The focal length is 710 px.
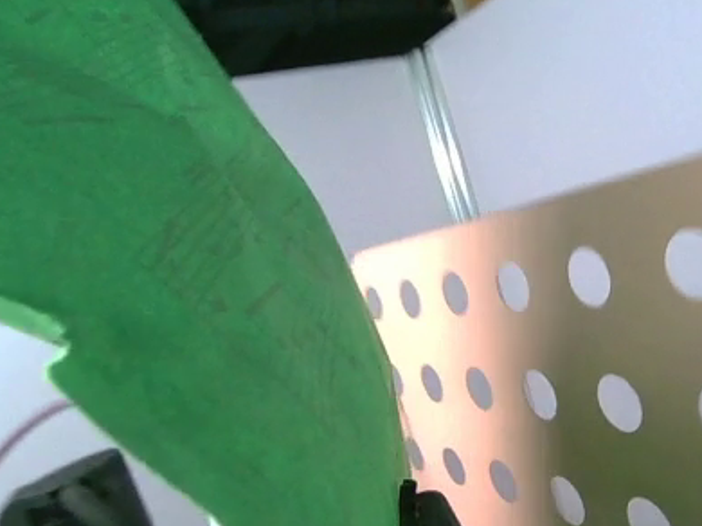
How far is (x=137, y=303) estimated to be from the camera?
7.6 cm

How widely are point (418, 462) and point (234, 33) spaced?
5.710ft

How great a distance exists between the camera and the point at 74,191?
7.8 centimetres

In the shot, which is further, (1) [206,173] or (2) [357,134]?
(2) [357,134]

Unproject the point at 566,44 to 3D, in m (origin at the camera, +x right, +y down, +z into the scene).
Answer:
(0.180, -0.182, 0.583)

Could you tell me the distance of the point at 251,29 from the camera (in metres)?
1.92

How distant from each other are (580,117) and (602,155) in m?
0.04

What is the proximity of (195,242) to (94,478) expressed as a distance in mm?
341

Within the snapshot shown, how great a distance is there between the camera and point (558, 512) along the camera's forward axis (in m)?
0.27

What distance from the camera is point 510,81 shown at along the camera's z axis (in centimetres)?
65.8

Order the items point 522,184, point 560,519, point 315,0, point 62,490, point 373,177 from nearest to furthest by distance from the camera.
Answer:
1. point 560,519
2. point 62,490
3. point 522,184
4. point 373,177
5. point 315,0

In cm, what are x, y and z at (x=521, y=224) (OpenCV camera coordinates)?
(6.4, -1.5, 26.4)

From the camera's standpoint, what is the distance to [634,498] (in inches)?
9.15

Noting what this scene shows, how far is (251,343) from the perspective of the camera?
0.09 metres

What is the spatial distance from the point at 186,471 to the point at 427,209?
75.7 centimetres

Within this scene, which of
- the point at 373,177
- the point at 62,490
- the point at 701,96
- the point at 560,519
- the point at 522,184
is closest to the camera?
the point at 560,519

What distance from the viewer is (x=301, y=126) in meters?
0.78

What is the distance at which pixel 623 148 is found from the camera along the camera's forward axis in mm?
542

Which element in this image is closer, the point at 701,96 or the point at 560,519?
the point at 560,519

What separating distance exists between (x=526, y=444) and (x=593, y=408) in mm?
49

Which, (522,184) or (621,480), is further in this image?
(522,184)

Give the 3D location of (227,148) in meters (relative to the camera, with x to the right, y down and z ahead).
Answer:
(-0.017, -0.016, 0.103)

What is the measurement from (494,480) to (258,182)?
0.810ft
